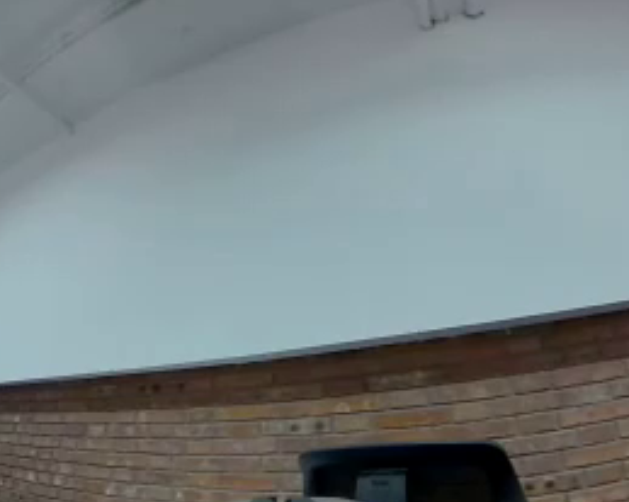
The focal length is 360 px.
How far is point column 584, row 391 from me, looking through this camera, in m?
0.89
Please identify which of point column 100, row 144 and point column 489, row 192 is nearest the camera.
point column 489, row 192
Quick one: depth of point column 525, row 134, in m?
1.21
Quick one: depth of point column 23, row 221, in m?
1.82
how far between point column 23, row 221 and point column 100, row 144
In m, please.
0.67
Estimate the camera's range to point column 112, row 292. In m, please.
1.38
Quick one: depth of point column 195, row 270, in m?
1.31
